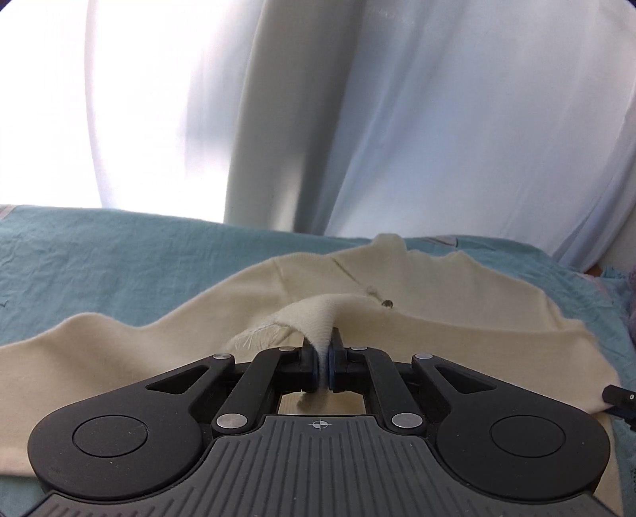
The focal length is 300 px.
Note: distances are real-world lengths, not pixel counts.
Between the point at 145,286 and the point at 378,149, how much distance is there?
29.9 centimetres

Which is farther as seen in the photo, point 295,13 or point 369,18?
point 369,18

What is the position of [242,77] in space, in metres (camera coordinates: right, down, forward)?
(-0.071, -0.176, 0.237)

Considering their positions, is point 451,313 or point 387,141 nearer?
point 451,313

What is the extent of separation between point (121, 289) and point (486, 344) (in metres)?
0.331

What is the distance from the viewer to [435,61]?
0.865ft

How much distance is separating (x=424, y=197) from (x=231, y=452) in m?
0.422

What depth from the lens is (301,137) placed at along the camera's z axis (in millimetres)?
310

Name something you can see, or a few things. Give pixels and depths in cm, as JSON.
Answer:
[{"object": "teal bedsheet", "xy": [119, 255], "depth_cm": 23.9}, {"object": "cream garment", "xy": [417, 302], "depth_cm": 26.7}]

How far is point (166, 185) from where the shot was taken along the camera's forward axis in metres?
0.321

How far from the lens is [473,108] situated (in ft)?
1.018

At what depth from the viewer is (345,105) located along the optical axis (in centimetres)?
30.0

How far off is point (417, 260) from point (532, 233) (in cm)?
36.8

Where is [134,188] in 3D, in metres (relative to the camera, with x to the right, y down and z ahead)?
(-0.227, -0.092, 0.312)

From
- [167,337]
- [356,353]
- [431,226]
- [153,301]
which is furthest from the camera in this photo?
[431,226]

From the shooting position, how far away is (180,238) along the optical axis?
269 millimetres

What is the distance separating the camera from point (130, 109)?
0.242 meters

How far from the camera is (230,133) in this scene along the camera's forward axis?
0.281 meters
